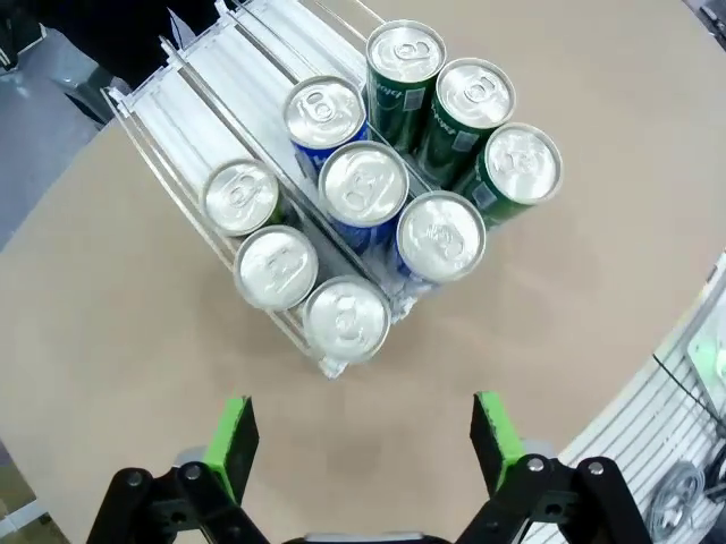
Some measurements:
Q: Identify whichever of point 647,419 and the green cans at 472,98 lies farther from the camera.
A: point 647,419
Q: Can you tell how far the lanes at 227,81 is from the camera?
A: 37.7 centimeters
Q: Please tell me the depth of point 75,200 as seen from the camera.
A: 37.7 centimeters
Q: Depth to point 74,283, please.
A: 37.1 centimeters
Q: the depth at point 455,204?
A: 22.8 centimeters
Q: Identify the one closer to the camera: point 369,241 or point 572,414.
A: point 369,241
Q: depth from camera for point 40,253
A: 37.4 centimeters
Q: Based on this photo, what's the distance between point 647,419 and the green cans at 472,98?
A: 55.4 centimeters
